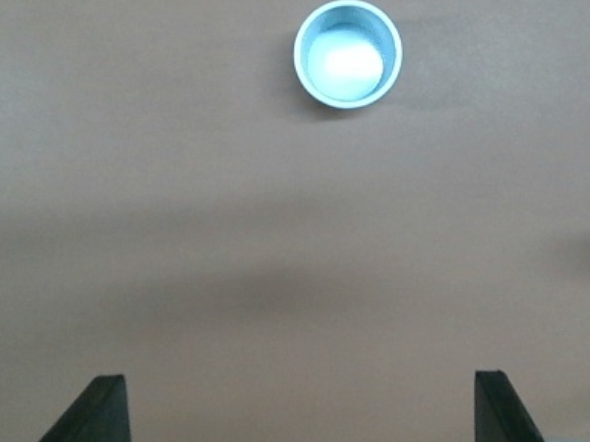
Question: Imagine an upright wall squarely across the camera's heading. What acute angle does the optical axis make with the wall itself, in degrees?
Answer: 12

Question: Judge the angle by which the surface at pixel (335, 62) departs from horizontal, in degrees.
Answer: 3

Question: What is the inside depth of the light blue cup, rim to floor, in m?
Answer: 0.084

